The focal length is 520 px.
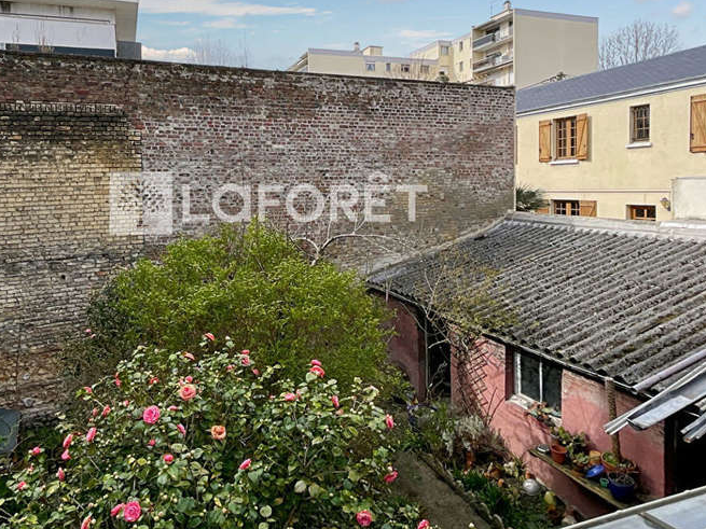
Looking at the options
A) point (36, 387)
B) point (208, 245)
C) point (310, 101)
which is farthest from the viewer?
point (310, 101)

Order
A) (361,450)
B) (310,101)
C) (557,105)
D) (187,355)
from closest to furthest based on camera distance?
(187,355) < (361,450) < (310,101) < (557,105)

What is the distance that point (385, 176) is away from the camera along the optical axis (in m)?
11.9

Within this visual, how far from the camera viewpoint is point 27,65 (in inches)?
308

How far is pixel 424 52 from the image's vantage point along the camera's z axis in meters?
57.4

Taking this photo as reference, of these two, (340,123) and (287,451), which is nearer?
(287,451)

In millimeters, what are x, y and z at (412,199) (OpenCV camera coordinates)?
(1309, -1555, 12392)

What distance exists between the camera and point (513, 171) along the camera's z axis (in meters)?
13.8

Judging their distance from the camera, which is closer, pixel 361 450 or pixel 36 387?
pixel 361 450

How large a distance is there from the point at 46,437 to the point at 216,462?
6.78m

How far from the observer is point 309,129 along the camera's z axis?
10.9 metres

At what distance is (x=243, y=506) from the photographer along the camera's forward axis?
3027 millimetres

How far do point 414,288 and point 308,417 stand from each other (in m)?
7.10

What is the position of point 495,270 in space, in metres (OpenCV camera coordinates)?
(2.65, 0.05, 10.71)

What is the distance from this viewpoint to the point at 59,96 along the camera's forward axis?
322 inches

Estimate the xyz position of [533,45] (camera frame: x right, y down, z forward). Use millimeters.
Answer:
(12867, -16078, 38902)

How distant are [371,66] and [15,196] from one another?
49.2 metres

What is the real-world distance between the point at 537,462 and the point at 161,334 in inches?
222

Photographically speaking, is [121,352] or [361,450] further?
[121,352]

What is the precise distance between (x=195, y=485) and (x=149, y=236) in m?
7.25

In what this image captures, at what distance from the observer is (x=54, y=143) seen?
27.2 ft

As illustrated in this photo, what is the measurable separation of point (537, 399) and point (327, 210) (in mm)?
5346

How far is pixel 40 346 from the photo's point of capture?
8.79m
